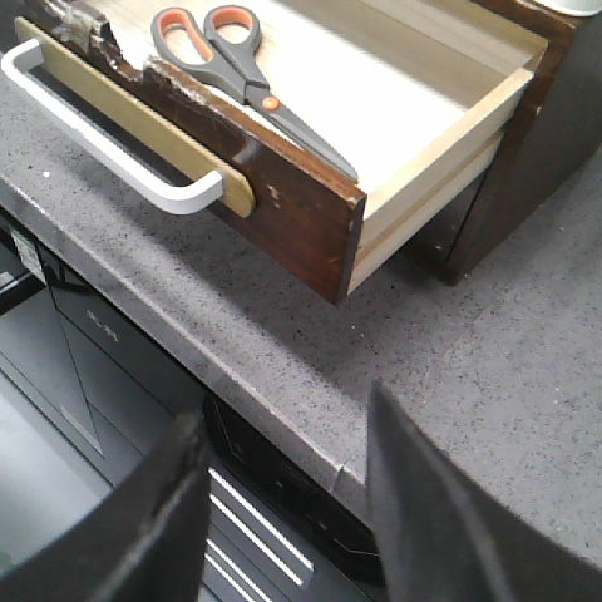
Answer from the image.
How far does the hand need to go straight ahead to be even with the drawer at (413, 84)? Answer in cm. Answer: Approximately 34.1 cm.
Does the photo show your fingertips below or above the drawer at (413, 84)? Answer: In the photo, the fingertips are below the drawer at (413, 84).
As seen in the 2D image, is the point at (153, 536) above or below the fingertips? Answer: The point at (153, 536) appears below the fingertips in the 2D image.
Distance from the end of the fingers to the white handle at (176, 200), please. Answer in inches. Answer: About 8.2 in from the white handle at (176, 200).
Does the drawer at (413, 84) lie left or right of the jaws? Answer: Confirmed: right.
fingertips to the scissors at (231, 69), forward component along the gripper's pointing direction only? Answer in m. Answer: It's 0.332 m.
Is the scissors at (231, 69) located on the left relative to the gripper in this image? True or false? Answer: True.
